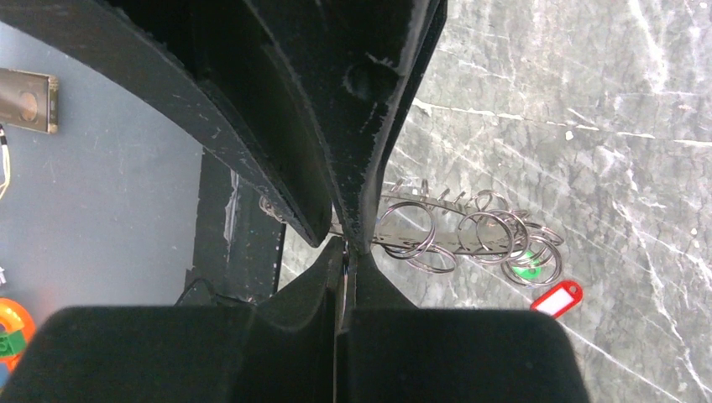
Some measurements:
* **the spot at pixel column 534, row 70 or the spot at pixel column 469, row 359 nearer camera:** spot at pixel column 469, row 359
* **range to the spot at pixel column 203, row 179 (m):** 0.429
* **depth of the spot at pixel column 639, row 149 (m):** 0.296
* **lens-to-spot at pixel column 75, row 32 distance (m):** 0.049
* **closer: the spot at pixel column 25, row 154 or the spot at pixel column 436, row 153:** spot at pixel column 436, row 153
